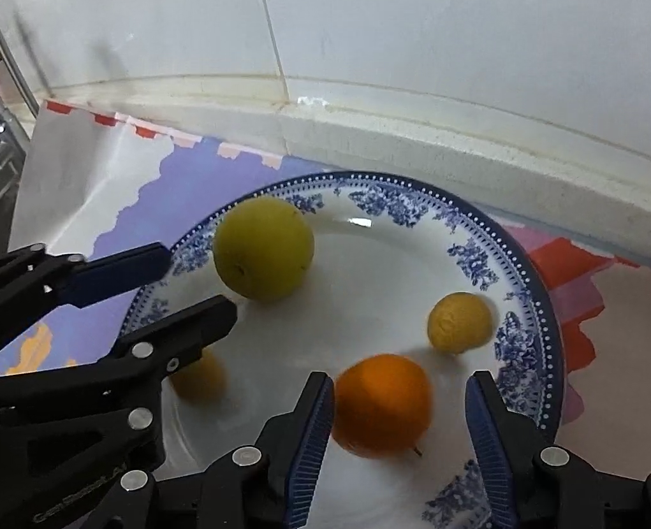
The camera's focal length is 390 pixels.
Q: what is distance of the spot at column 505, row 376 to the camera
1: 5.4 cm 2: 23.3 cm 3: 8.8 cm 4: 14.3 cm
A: 4
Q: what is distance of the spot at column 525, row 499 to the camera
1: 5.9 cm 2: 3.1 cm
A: 1
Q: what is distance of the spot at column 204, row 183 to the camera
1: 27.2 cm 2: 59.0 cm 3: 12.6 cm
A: 1
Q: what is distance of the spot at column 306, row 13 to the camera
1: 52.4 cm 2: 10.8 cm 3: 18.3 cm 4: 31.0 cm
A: 3
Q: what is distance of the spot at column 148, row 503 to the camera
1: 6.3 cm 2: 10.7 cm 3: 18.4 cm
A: 1
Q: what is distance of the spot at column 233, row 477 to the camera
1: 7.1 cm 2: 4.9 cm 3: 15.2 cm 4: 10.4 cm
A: 1
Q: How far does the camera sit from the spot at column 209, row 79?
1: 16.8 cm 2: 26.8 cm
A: 2
